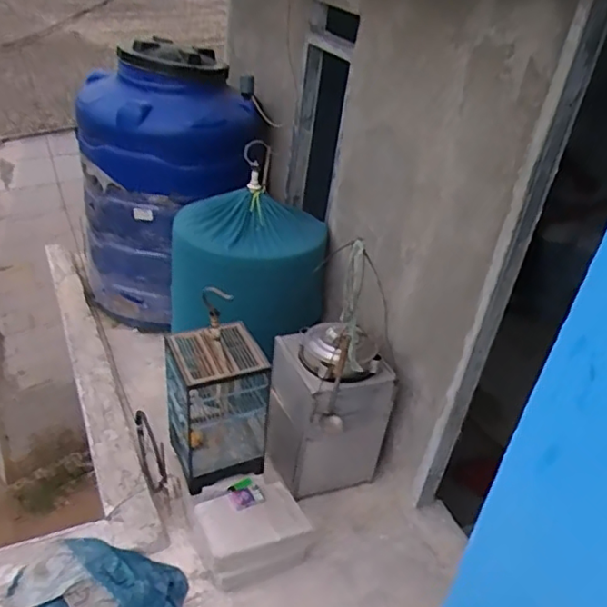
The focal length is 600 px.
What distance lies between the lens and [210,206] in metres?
2.161

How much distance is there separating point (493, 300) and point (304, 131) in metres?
1.347

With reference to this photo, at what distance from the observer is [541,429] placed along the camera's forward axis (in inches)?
22.17

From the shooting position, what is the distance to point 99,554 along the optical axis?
5.396 feet

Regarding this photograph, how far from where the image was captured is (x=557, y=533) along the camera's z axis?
57.5 cm

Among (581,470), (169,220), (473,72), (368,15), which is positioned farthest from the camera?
(169,220)

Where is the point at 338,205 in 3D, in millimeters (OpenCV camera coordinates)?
(131, -365, 2251)

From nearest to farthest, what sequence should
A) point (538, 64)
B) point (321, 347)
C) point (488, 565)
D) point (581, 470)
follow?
point (581, 470) → point (488, 565) → point (538, 64) → point (321, 347)

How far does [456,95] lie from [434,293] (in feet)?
1.871

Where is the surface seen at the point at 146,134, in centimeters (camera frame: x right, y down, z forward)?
(-63.2, -68.0, 242.8)

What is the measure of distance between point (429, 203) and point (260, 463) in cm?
92.6

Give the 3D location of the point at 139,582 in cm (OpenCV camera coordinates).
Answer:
(-42.8, 72.9, 157.0)

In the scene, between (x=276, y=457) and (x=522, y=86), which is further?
(x=276, y=457)

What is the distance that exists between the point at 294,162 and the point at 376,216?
763 millimetres

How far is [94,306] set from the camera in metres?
2.658

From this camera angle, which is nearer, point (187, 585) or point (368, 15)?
point (187, 585)

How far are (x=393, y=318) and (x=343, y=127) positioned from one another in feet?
2.438

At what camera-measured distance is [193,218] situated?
216.1 cm

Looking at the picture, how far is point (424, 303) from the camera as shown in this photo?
6.149ft

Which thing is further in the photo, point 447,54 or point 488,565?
point 447,54

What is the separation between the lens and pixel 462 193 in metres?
1.693

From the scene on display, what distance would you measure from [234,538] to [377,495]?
55.2 cm

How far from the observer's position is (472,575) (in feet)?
2.192
